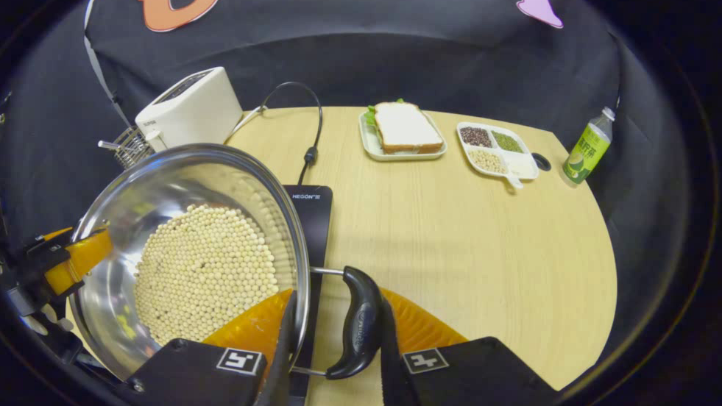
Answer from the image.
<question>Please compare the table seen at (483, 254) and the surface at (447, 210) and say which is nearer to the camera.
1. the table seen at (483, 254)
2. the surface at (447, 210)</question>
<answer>1. the table seen at (483, 254)</answer>
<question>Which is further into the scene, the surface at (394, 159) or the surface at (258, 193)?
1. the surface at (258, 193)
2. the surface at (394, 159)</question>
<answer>2. the surface at (394, 159)</answer>
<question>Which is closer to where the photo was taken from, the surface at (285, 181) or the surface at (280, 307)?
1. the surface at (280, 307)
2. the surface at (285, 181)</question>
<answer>1. the surface at (280, 307)</answer>
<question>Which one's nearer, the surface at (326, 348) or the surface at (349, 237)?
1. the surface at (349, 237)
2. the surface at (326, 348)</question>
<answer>2. the surface at (326, 348)</answer>
